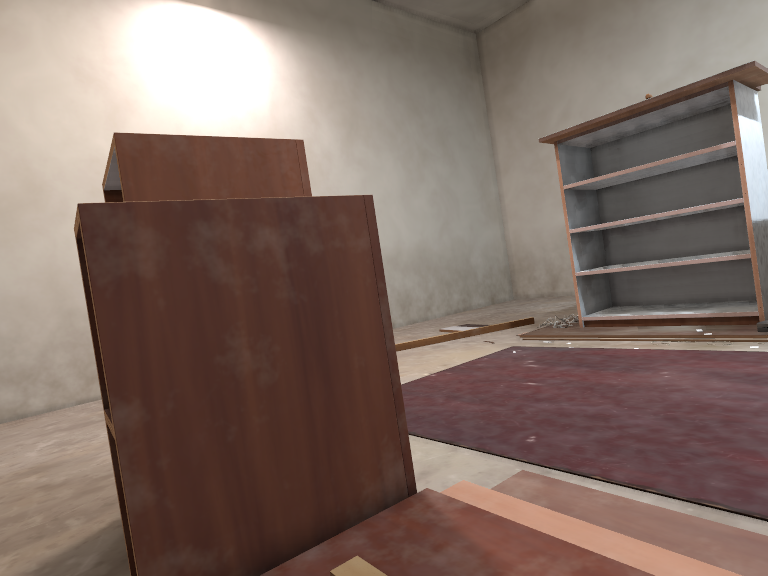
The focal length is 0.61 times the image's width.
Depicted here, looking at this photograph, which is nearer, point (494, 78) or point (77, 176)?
point (77, 176)

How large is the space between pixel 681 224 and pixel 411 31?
2997mm

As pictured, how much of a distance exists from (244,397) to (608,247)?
242.5cm

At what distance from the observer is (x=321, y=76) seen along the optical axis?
11.760 feet

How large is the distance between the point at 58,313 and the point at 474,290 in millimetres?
3243

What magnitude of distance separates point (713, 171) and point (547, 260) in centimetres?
236.5

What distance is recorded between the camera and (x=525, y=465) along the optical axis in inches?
37.99

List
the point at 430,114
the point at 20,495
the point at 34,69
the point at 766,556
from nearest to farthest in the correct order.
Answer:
the point at 766,556
the point at 20,495
the point at 34,69
the point at 430,114

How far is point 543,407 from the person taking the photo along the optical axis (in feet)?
4.252

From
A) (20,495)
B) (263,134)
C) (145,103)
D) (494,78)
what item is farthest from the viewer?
(494,78)

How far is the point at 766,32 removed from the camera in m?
3.109

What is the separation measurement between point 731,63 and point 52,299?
4435 millimetres

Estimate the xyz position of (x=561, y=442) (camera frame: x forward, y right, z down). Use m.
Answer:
(1.041, 0.386, 0.336)

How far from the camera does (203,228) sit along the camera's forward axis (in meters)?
0.612

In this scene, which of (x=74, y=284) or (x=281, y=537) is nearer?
(x=281, y=537)

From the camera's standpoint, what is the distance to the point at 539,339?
2.343 metres

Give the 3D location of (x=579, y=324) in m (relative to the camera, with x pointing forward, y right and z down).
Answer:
(2.408, 0.983, 0.184)

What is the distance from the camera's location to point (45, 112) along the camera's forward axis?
2.475m

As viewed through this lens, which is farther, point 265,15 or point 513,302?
point 513,302

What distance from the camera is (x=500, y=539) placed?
1.960 ft

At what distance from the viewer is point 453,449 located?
110.7 centimetres

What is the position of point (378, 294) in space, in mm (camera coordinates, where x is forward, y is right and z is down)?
(756, -9, 10)

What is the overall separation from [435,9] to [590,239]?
2884 mm
